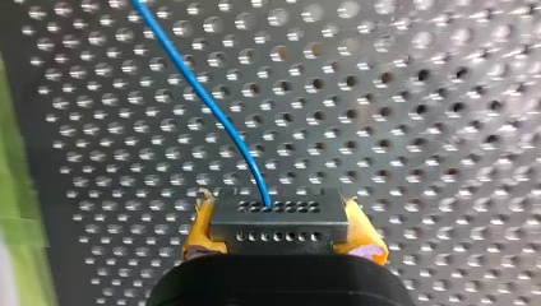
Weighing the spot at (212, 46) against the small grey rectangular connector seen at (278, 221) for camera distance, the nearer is the small grey rectangular connector seen at (278, 221).
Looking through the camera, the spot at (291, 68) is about 23.3 centimeters away.
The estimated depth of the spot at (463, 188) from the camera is 23.8 centimeters.
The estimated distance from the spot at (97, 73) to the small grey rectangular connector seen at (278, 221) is 19.9 centimeters.
